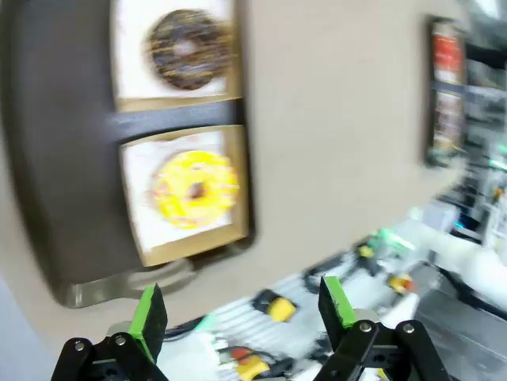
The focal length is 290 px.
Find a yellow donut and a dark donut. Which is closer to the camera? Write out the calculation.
Yellow donut: pixel (196, 186), depth ≈ 32.5 cm
Dark donut: pixel (187, 71), depth ≈ 27.6 cm
Comparison: 27.6 < 32.5
Closer: dark donut
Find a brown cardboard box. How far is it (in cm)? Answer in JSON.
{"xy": [192, 245], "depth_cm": 35.3}
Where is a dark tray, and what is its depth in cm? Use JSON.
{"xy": [64, 128], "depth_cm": 26.2}
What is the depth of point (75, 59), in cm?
24.5
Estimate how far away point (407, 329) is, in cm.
9.5
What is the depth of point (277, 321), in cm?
71.5
